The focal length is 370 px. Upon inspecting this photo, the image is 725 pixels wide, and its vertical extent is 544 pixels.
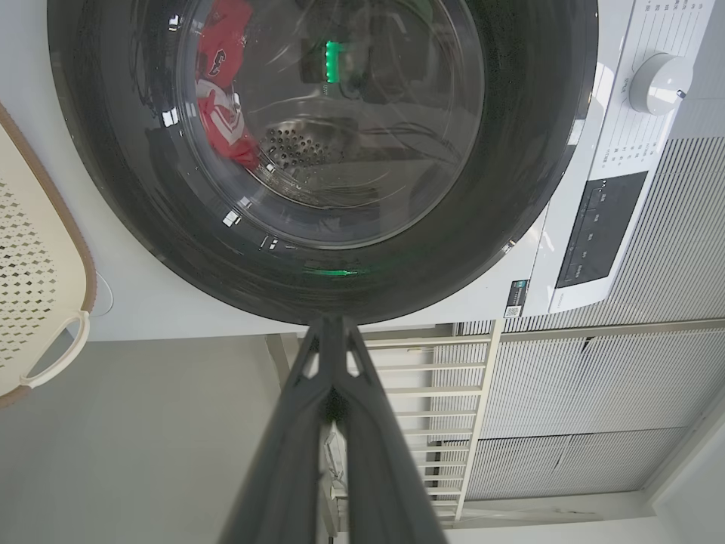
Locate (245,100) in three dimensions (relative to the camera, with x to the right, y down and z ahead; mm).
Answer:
(-137, -200, 433)

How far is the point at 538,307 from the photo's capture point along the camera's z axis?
52.5 centimetres

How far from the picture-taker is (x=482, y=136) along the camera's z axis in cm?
37.4

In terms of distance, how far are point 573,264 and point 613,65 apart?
233mm

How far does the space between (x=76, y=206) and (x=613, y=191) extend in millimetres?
632

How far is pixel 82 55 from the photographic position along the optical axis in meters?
0.30

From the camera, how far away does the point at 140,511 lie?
692mm

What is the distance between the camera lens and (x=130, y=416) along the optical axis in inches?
27.44

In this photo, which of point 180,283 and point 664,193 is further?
point 664,193

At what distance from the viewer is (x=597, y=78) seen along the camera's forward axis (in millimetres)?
365

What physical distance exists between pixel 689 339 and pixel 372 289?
7.962 ft

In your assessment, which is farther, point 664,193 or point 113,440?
point 664,193

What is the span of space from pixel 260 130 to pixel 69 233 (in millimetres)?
265

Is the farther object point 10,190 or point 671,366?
point 671,366

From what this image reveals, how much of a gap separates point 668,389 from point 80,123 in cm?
304.2

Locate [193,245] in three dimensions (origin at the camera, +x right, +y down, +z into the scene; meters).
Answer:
(-0.188, -0.030, 0.404)

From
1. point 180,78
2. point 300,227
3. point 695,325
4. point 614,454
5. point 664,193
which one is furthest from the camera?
point 614,454

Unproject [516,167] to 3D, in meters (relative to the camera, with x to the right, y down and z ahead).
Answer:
(0.151, -0.102, 0.372)

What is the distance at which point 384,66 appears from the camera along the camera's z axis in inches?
15.51

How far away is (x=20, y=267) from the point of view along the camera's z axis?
433 millimetres

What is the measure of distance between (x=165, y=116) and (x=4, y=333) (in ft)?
1.04

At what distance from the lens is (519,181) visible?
37.7 cm

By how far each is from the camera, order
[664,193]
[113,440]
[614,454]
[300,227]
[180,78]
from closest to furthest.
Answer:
1. [180,78]
2. [300,227]
3. [113,440]
4. [664,193]
5. [614,454]
